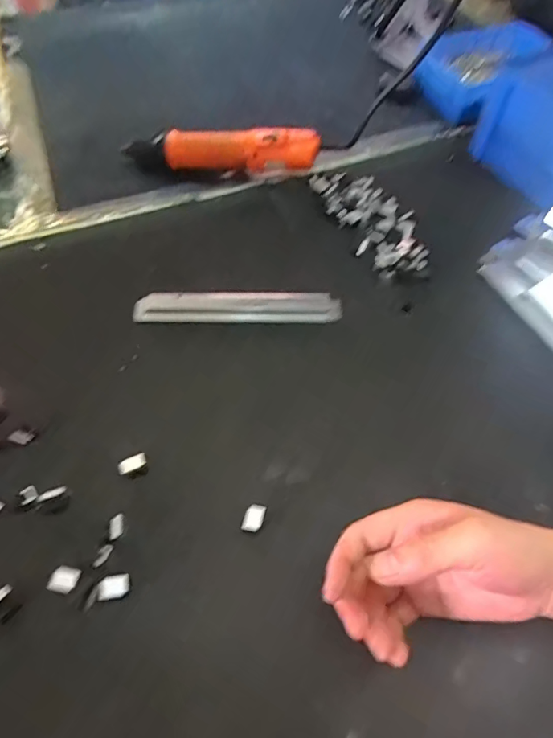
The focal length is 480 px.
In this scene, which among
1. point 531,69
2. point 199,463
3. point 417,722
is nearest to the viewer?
point 417,722

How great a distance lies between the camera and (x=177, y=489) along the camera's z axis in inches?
15.37

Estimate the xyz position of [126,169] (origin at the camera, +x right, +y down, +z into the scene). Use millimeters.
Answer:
(-186, -248, 594)

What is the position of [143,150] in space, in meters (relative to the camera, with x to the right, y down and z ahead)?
(-0.163, -0.268, 0.586)

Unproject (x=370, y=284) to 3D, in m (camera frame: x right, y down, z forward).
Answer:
(0.099, -0.089, 0.504)

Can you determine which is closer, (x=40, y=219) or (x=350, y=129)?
(x=40, y=219)

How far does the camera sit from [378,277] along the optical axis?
509 millimetres

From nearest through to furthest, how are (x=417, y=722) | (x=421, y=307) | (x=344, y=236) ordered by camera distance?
1. (x=417, y=722)
2. (x=421, y=307)
3. (x=344, y=236)

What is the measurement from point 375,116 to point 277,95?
183mm

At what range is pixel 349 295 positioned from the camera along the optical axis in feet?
1.626

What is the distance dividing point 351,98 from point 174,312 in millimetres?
465

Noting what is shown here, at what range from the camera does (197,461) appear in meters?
0.401

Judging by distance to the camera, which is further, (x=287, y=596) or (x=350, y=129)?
(x=350, y=129)

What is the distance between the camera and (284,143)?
0.566 m

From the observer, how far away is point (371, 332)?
49.8 cm

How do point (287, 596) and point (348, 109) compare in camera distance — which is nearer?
point (287, 596)

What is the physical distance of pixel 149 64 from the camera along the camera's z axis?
2.669ft

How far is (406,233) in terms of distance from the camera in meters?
0.546

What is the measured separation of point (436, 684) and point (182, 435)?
0.259 metres

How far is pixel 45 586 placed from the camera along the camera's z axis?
1.120 feet

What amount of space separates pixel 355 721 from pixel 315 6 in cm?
93.7

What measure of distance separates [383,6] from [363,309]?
66.6 cm

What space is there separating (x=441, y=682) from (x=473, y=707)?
2.3 centimetres
